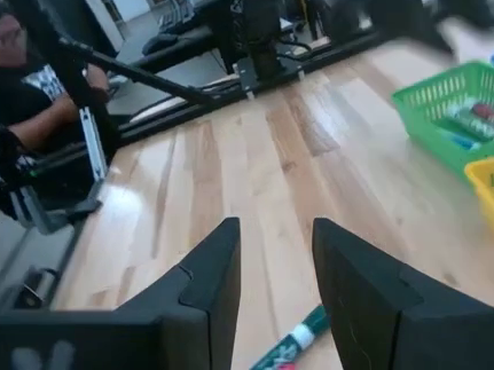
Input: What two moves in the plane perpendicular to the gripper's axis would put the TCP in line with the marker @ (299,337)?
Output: right: 1.4in / down: 6.8in
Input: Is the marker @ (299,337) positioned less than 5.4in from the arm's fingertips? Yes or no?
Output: no
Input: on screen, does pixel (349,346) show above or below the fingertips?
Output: below
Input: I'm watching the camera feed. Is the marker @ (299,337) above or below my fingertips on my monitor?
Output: below
